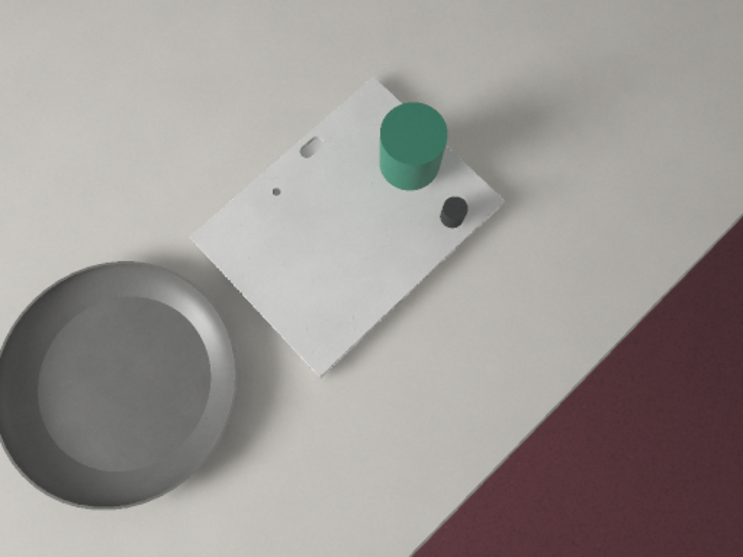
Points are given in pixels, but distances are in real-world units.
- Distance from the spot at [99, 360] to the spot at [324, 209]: 8 in
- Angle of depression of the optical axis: 78 deg
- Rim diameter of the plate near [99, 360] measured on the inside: 7 in
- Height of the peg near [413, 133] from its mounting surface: 2 in
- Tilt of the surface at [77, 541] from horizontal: 0 deg
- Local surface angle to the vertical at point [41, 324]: 58 deg
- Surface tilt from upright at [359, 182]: 90 deg
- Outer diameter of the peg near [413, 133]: 2 in
